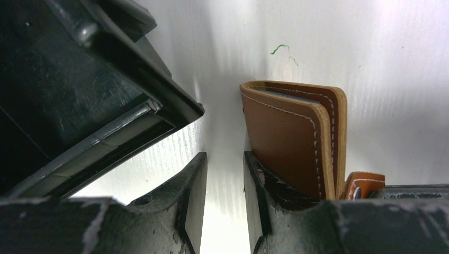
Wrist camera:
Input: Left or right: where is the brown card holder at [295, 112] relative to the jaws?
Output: Right
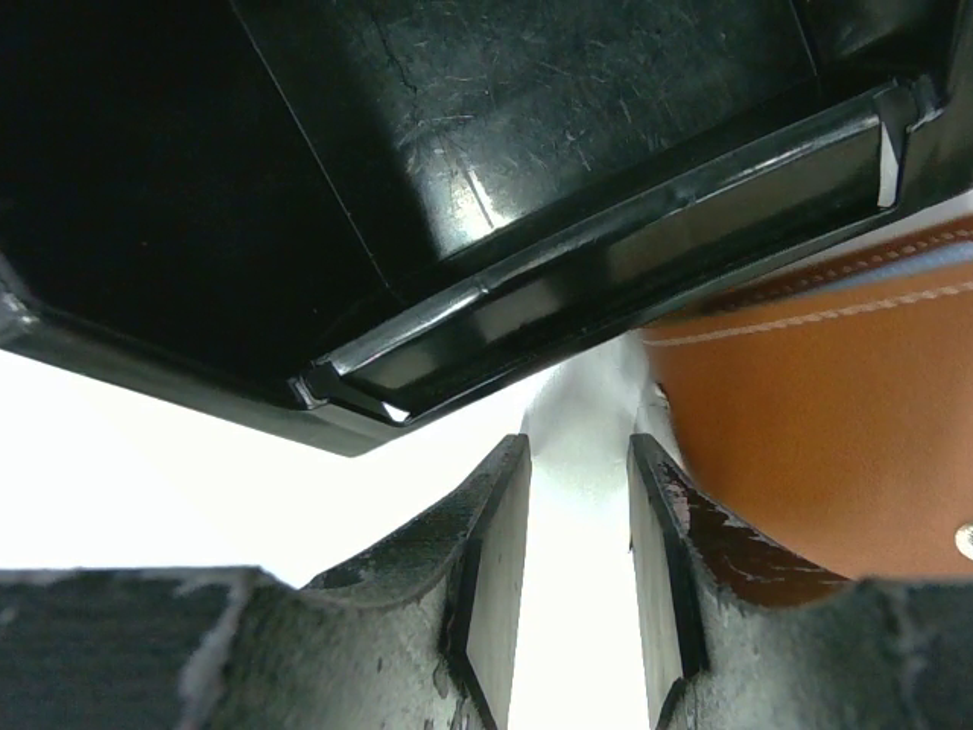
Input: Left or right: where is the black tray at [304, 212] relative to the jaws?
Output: Left
